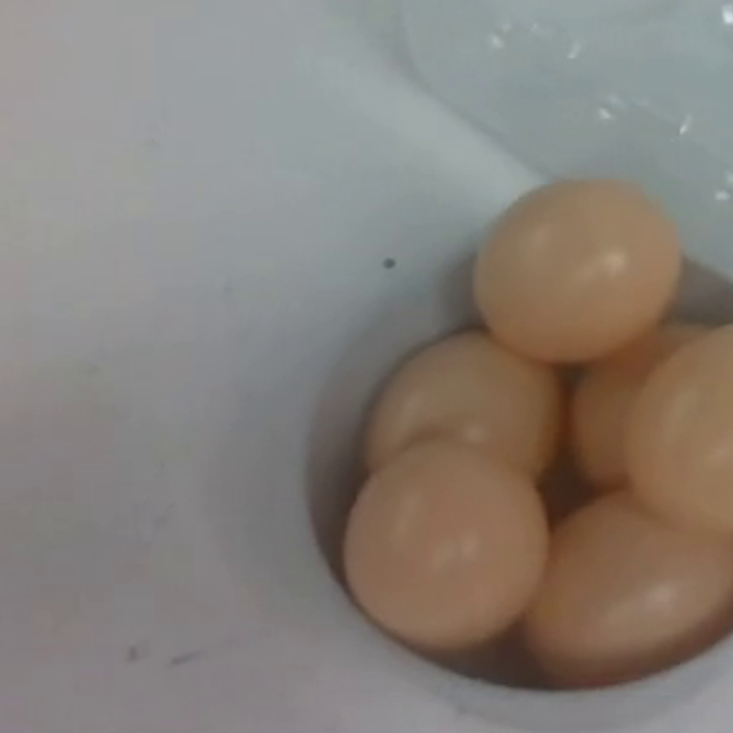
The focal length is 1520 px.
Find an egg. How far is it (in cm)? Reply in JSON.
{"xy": [580, 266], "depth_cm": 34.2}
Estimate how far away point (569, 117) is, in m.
0.463
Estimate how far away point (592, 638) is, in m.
0.313
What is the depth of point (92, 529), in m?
0.388
